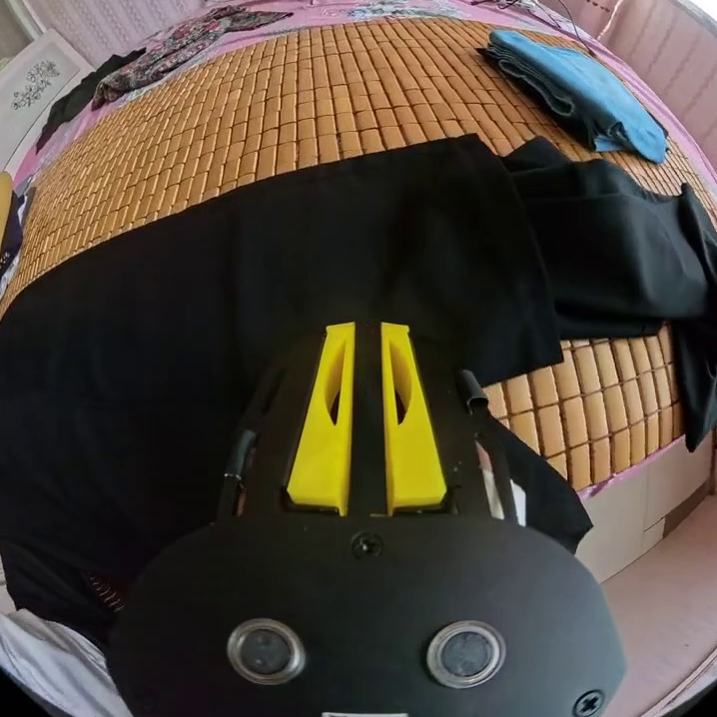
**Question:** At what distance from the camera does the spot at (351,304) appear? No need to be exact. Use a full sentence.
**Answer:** The estimated depth of the spot at (351,304) from the camera is 8 inches.

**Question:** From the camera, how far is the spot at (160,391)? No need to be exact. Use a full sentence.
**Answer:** The estimated depth of the spot at (160,391) from the camera is 8 inches.

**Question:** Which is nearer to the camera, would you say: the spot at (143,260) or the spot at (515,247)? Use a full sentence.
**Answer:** Depth-wise, of the spot at (143,260) and the spot at (515,247), the nearer is the spot at (515,247).

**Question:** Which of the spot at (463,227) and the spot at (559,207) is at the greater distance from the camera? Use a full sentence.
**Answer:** Between the spot at (463,227) and the spot at (559,207), the one lying at greater depth is the spot at (463,227).

